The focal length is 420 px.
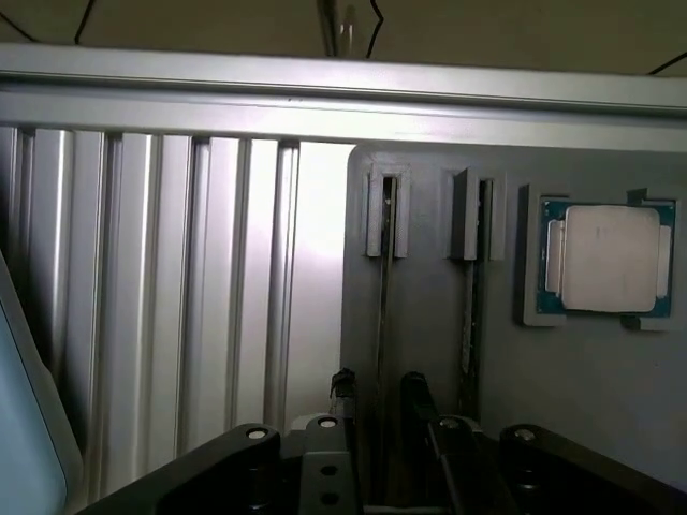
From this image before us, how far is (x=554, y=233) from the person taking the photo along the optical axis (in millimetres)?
166

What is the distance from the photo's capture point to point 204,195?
19.1 centimetres

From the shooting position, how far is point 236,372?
19.0cm

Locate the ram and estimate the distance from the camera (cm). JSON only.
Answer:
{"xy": [384, 291], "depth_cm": 17.4}

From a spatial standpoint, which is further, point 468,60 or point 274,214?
point 468,60

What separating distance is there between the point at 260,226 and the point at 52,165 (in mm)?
98

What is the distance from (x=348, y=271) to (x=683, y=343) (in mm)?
146

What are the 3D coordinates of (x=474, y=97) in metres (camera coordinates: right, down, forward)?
(0.058, -0.073, 0.185)

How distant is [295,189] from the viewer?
18.9 cm

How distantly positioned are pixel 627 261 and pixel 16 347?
0.780ft

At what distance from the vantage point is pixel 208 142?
0.627ft

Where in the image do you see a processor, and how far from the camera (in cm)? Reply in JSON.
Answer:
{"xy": [608, 258], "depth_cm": 16.5}

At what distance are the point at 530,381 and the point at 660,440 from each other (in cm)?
6.1

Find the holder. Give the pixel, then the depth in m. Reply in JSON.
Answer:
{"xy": [429, 355], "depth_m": 0.179}

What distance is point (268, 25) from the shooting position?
40.33 inches

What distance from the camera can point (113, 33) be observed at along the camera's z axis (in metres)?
1.03

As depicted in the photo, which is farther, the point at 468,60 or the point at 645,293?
the point at 468,60

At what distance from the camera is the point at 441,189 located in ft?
0.59

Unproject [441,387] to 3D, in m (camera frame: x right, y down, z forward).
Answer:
(0.042, 0.053, 0.179)
